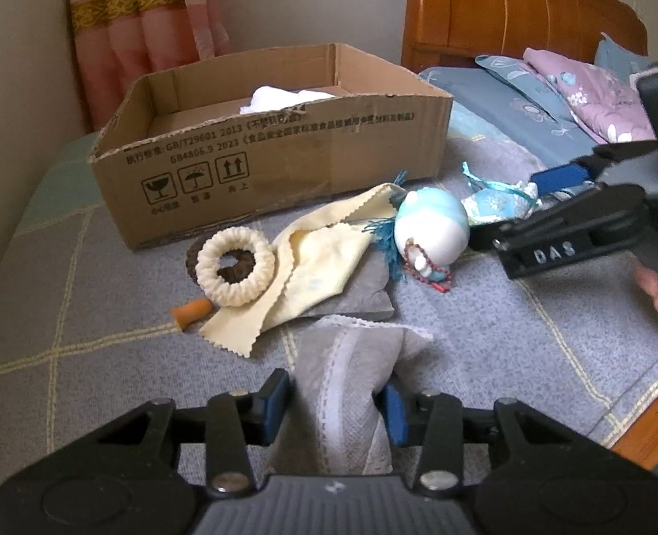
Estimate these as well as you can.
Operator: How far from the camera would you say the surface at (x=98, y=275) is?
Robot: 21.3 centimeters
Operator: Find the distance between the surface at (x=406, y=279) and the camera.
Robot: 21.0 centimeters
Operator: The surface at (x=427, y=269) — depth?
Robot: 19.6 centimeters
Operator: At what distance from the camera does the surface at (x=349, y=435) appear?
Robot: 11.8 centimeters
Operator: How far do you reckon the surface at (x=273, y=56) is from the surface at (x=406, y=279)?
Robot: 34.1 centimeters
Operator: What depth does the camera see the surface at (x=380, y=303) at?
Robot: 18.3 centimeters
